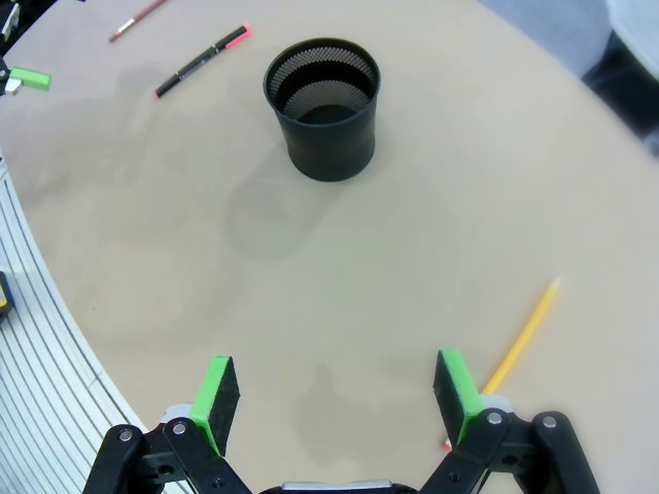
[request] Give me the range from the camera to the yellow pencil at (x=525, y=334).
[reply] 28.8cm.
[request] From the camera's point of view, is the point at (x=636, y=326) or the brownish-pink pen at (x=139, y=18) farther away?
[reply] The brownish-pink pen at (x=139, y=18) lies farther out.
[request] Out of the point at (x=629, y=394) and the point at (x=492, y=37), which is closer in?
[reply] It looks like the point at (x=629, y=394) is nearer.
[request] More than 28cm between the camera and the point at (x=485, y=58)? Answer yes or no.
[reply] yes
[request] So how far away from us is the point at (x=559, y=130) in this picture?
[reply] Its depth is about 32.8cm.
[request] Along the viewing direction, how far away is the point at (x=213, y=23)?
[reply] It's roughly 38.8cm from the lens.
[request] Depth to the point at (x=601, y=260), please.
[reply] About 30.0cm.
